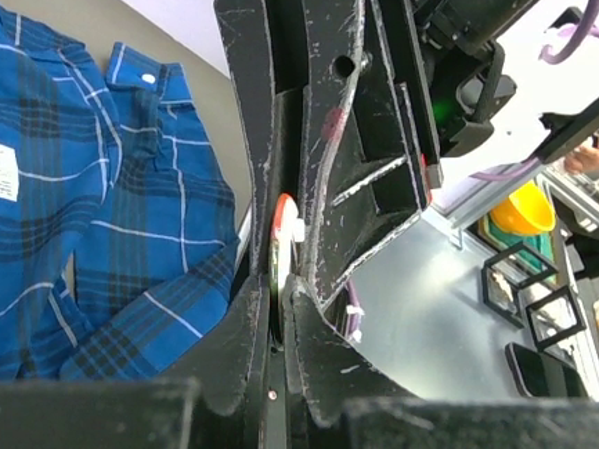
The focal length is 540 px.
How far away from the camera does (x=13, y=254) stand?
0.376 meters

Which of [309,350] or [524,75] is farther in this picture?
[524,75]

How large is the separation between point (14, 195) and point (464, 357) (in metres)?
0.504

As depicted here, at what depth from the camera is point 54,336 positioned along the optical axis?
35.6 cm

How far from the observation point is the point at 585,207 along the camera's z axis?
129.2 cm

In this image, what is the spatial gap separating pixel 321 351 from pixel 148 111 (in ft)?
1.562

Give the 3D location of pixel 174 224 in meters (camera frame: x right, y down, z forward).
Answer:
(-0.114, 0.000, 0.487)

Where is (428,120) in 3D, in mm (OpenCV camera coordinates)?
(49, -40, 209)

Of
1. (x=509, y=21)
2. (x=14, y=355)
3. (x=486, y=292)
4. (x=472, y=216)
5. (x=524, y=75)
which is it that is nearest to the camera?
(x=509, y=21)

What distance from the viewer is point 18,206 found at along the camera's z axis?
39.9cm

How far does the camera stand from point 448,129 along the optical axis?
318 mm

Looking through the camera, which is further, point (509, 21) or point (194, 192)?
point (194, 192)

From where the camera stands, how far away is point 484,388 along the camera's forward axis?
624 mm

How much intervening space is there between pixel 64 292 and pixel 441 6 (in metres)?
0.296

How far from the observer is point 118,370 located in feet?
1.192

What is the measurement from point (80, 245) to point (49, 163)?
0.082 meters

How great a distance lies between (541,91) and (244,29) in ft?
1.004

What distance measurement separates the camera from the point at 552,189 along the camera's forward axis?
4.129 ft

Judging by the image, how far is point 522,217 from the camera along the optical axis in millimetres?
836

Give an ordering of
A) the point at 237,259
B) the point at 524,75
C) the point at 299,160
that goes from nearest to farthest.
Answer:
the point at 299,160
the point at 524,75
the point at 237,259

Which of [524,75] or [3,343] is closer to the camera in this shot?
[3,343]

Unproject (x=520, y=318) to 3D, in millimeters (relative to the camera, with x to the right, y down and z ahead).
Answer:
(303, 129, 756)

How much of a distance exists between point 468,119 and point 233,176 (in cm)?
31.7
